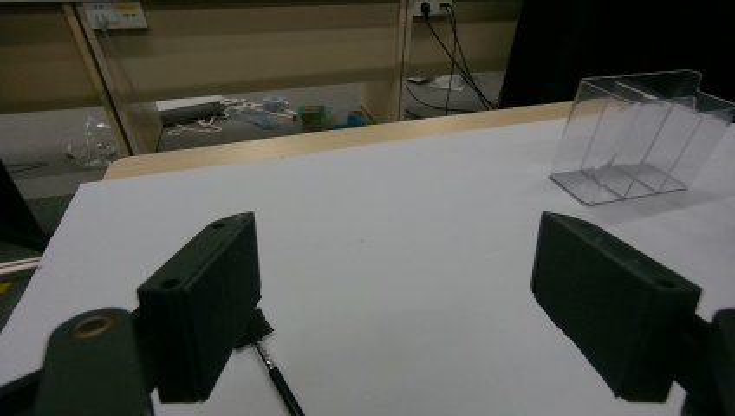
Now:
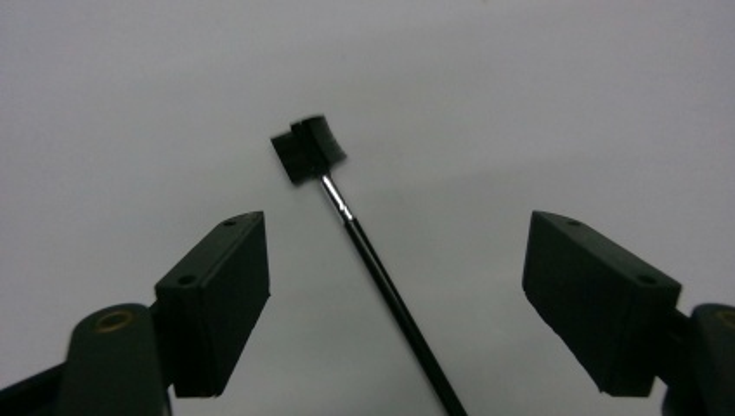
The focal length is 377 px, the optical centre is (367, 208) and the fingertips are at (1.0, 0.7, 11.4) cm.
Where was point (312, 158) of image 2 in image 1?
[250, 331]
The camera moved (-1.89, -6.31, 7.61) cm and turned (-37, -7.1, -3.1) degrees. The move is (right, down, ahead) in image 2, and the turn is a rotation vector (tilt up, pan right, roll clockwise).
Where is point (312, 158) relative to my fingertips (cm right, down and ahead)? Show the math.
Match in image 1: (250, 331)
Lens distortion: small
Corrected for the turn = (250, 331) rotated by (37, 7.1, 3.1) degrees = (301, 73)
Parallax in y = 73 − 158 = -85 px
Pixels from centre = 73 − 208 = -135 px
Depth = (focal length × move down − pixels from centre × move ahead) ÷ parallax = (377 × (-6.31) − (-135) × 7.61) ÷ (-85) = (-2378.87 − (-1027.35)) ÷ (-85) = -1351.52 ÷ (-85) = 15.9 cm
Right of the camera = (x − centre x) × depth ÷ focal length = (312 − 367) × 15.9 ÷ 377 = -2.3 cm
Down from the camera = (y − centre y) × depth ÷ focal length = (158 − 208) × 15.9 ÷ 377 = -2.1 cm
Offset = (right, down, depth) − fingertips = (-2.3, -2.1, 15.9) − (1.0, 0.7, 11.4) = (-3.3, -2.8, 4.5) cm
Between the fingers? no
